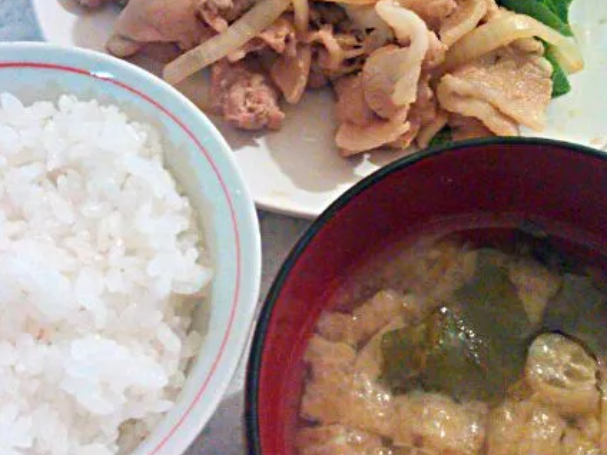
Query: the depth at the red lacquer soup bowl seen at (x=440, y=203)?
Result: 34.9 cm
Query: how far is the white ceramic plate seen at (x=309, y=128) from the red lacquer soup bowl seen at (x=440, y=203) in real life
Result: 8.8 cm
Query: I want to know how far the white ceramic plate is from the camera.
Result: 42.9 cm
